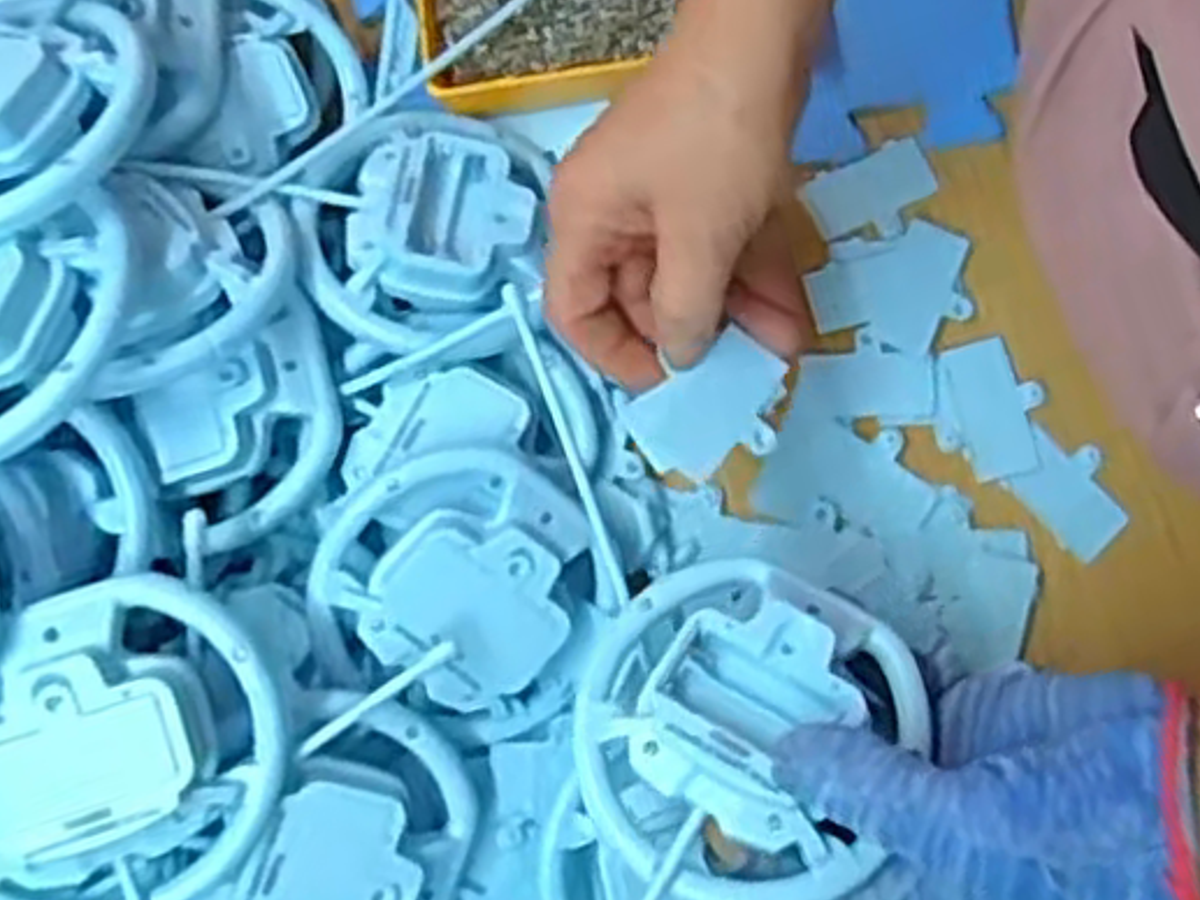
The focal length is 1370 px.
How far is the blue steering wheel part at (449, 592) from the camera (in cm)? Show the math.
Opposite edges: (470, 444), (470, 742)
Real size ≈ 10.0 cm
Size in pixels = 742 − 444 = 298 px
Depth = focal length × real size / size in pixels = 1370 × 10.0 / 298 = 46.0 cm
